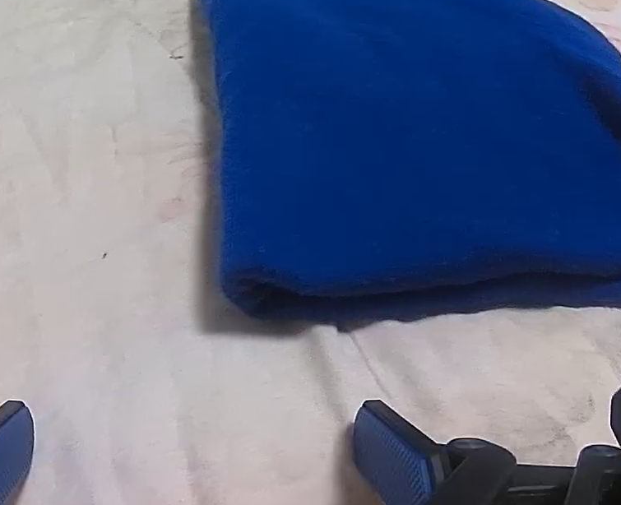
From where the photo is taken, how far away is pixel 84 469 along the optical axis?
14.5cm

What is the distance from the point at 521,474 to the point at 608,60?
0.856ft

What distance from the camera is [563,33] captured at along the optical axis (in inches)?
11.64

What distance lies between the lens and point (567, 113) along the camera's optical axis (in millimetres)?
248

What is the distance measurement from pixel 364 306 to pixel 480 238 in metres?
0.044

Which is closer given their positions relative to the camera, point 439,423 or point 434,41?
point 439,423

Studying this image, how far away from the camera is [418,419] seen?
166mm

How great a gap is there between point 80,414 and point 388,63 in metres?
0.186

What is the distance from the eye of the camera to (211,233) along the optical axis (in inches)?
8.50

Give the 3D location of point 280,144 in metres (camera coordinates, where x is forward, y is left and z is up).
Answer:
(0.208, 0.010, 0.037)

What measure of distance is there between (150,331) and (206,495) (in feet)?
0.190

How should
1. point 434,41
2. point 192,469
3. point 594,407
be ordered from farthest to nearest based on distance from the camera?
point 434,41 → point 594,407 → point 192,469

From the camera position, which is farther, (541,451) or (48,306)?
(48,306)

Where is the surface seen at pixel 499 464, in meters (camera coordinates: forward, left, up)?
(0.096, -0.033, -0.035)

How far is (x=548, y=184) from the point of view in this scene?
218 millimetres

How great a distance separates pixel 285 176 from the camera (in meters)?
0.197

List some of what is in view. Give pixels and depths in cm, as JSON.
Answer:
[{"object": "dark blue garment", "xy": [441, 145], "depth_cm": 22.2}]

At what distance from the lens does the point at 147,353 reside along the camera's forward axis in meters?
0.176
